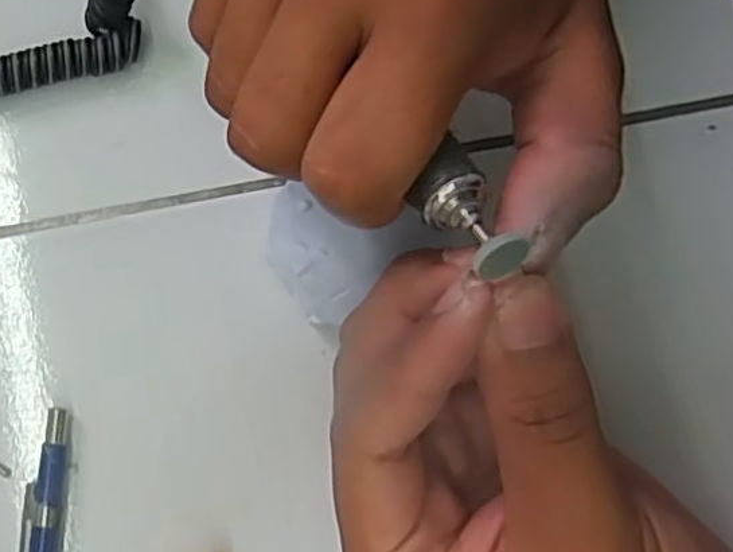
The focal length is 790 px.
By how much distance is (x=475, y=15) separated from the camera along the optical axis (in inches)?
6.48

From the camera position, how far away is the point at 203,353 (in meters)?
0.253

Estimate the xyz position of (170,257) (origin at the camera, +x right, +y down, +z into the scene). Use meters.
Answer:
(-0.064, -0.006, 0.254)

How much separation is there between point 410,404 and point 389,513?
28 mm

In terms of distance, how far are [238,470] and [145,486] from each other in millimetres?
29

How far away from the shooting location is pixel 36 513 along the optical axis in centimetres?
22.8

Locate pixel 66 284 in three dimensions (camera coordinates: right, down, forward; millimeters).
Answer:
(-97, 4, 245)

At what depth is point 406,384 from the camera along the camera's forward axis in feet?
0.578

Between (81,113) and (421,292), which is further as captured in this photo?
(81,113)

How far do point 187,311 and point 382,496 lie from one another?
0.315ft

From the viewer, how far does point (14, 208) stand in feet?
0.800

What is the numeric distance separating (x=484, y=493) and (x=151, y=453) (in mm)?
97

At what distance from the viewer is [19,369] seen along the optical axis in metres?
0.239

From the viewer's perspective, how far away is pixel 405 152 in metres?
0.164

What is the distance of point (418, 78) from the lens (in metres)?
0.163

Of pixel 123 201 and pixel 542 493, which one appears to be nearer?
pixel 542 493

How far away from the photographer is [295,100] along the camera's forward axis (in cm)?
17.5

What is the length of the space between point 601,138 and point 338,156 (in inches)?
2.24

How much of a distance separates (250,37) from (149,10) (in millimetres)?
99

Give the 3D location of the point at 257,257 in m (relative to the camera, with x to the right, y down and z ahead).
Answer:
(-0.036, -0.006, 0.259)
